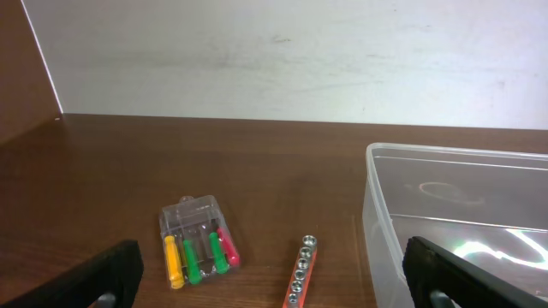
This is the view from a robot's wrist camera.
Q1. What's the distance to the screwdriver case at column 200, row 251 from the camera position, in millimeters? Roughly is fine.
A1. 302 mm

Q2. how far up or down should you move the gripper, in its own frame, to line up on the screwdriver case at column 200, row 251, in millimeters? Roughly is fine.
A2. Down by 155 mm

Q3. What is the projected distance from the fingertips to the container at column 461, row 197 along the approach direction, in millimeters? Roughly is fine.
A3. 205 mm

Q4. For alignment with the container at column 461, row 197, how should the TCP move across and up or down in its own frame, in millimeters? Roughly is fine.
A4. Right by 224 mm, then down by 119 mm

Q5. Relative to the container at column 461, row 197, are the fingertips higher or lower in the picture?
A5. Lower

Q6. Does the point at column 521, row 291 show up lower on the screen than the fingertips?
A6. Yes

